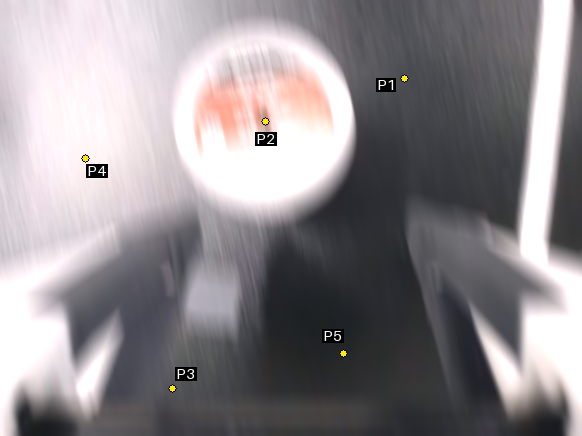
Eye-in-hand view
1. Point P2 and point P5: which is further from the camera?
point P5
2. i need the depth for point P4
21 centimetres
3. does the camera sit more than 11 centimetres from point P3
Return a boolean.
true
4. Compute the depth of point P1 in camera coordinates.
20 centimetres
